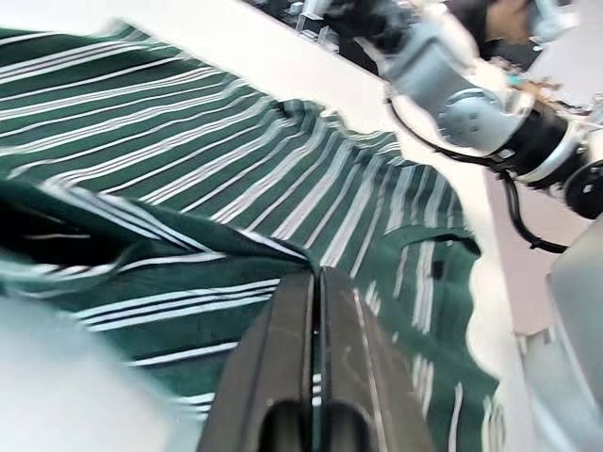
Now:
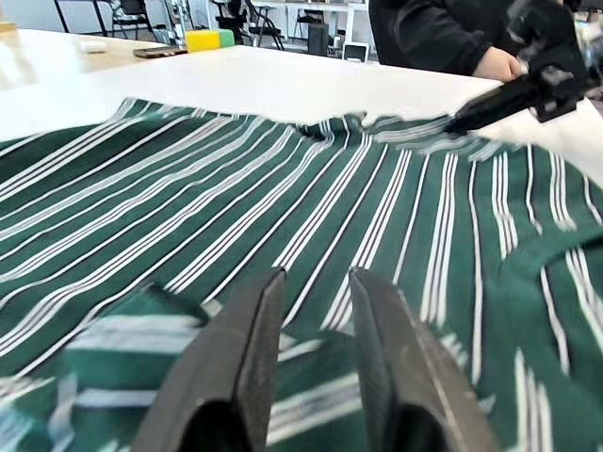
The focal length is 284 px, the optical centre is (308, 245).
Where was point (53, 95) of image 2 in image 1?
out of view
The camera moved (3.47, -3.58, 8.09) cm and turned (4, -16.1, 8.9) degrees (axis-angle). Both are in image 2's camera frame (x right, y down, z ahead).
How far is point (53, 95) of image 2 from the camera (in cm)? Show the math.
In image 1: out of view, so can't triangulate
Estimated depth ≈ 34.1 cm
